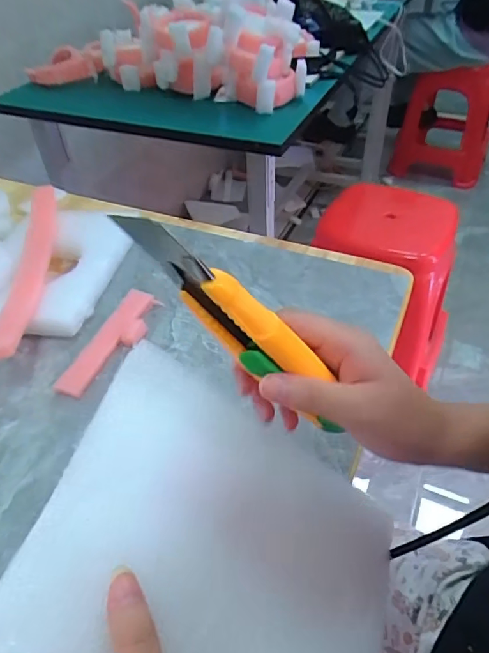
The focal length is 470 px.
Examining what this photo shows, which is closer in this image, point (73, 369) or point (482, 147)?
point (73, 369)

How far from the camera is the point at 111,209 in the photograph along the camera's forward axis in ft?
2.05

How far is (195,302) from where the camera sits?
21.3cm

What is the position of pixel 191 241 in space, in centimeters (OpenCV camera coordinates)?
(-6.2, -9.9, 55.0)

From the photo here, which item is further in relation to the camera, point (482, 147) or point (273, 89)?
point (482, 147)

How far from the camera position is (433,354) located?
3.865ft

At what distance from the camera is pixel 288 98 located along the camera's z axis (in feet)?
2.71

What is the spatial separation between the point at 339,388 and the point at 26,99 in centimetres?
86.5

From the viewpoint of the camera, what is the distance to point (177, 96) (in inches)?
32.93

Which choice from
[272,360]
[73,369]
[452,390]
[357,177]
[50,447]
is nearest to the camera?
[272,360]

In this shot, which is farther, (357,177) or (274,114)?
(357,177)

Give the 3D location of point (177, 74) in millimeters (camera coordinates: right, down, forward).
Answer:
(-114, -430, 806)

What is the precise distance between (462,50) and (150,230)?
1.96 meters

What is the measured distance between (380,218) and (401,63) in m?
0.75

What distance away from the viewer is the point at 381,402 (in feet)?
0.78

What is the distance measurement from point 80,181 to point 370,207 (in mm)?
959

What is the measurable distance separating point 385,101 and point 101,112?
155.0 centimetres

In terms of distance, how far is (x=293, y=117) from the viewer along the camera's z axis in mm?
823

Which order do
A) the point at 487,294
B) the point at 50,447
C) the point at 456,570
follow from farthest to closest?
the point at 487,294, the point at 456,570, the point at 50,447

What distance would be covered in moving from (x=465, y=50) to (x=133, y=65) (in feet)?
4.61

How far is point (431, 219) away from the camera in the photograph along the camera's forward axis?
1.07 m

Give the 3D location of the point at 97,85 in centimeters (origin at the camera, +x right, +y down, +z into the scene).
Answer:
(-28.0, -46.1, 90.3)

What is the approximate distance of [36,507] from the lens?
330 mm
